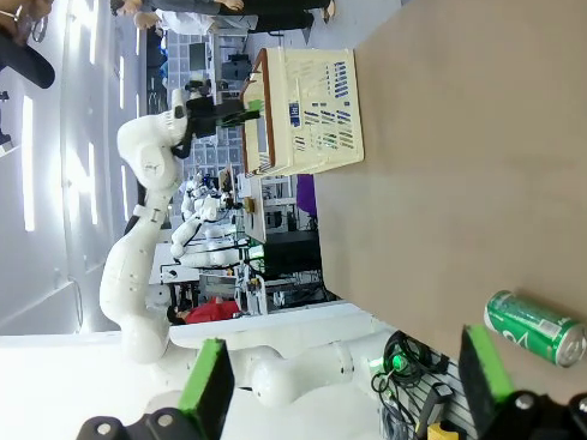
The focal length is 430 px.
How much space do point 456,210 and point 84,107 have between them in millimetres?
4990

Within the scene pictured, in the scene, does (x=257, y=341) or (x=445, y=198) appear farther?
(x=257, y=341)

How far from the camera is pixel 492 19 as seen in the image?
1.528 feet

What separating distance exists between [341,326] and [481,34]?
1771mm

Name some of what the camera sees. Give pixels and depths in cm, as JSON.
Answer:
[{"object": "can", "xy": [534, 327], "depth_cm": 40.3}]

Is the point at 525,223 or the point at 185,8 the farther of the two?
the point at 185,8

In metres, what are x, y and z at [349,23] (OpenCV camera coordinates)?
(0.421, -1.491, 3.019)

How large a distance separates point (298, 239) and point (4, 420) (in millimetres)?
2558

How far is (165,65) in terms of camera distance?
6.636 m

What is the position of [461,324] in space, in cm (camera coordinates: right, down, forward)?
(25.5, 16.2, 61.3)

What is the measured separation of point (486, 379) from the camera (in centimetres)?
10.4

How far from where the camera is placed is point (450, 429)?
0.841 metres

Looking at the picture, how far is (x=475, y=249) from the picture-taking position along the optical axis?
1.865ft

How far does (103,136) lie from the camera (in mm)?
5526

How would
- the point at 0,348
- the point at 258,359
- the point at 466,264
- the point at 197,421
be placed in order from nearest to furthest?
1. the point at 197,421
2. the point at 466,264
3. the point at 258,359
4. the point at 0,348

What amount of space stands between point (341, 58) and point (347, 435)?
1.942 metres

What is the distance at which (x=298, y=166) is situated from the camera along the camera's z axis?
885 mm

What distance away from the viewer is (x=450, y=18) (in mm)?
549
